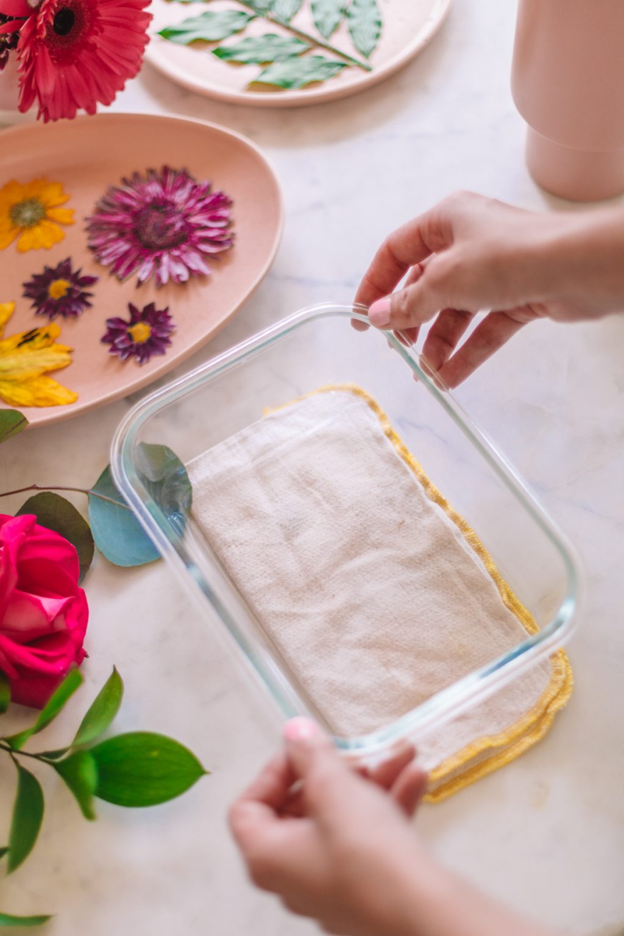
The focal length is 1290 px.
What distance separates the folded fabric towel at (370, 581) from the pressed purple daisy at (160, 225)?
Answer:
About 9.6 inches
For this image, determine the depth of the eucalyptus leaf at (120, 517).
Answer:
About 26.5 inches
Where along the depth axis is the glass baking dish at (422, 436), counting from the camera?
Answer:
About 27.5 inches
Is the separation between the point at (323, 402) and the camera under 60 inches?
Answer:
Yes
